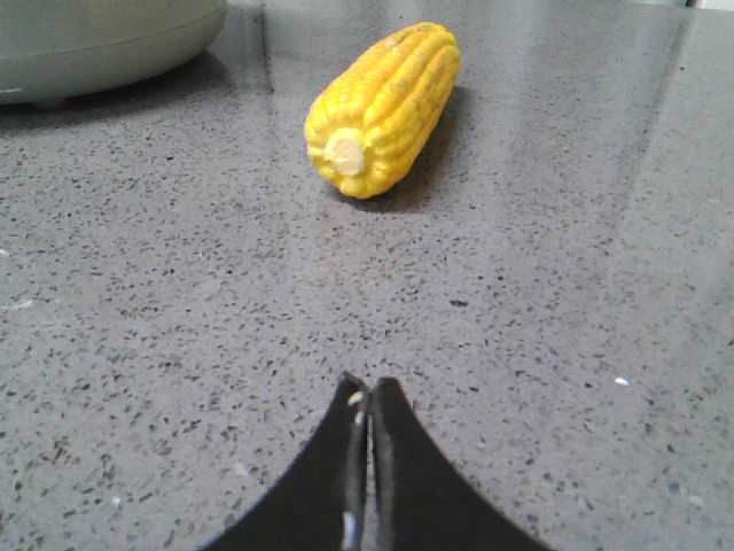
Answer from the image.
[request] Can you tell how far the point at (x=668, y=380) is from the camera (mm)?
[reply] 173 millimeters, roughly.
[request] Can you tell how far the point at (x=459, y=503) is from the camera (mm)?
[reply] 72 millimeters, roughly.
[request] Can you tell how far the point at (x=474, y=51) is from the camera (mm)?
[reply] 429 millimeters, roughly.
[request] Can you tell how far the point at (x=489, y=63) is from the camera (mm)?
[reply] 408 millimeters, roughly.
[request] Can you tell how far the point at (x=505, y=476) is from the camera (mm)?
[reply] 146 millimeters, roughly.
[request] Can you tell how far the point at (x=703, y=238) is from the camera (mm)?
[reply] 237 millimeters, roughly.
